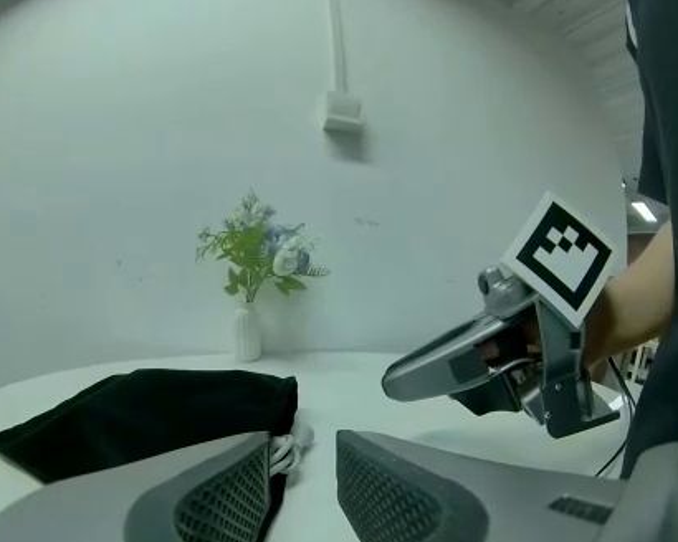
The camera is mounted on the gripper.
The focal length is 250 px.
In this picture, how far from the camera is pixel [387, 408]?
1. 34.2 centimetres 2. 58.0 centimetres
1
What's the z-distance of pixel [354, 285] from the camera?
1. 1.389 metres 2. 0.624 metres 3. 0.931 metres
2
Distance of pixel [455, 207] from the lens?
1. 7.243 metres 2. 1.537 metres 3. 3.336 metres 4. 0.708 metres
4
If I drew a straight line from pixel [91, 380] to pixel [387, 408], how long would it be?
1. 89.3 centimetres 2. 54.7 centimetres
2
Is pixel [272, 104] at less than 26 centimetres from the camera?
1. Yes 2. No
2
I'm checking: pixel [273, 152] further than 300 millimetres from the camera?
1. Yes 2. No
1
